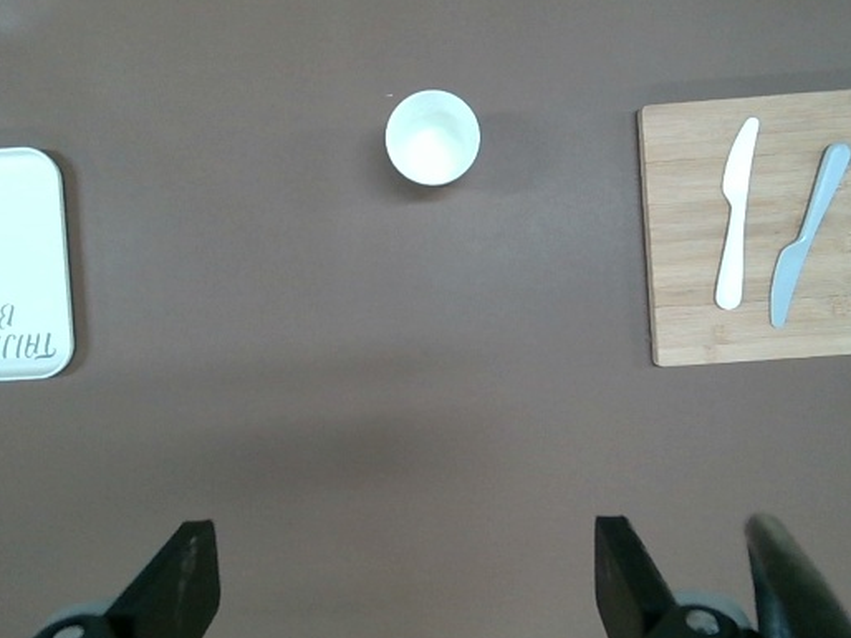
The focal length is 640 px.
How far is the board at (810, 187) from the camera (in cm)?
58.4
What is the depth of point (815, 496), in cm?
60.5
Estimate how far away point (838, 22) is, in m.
0.59
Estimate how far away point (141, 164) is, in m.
0.61
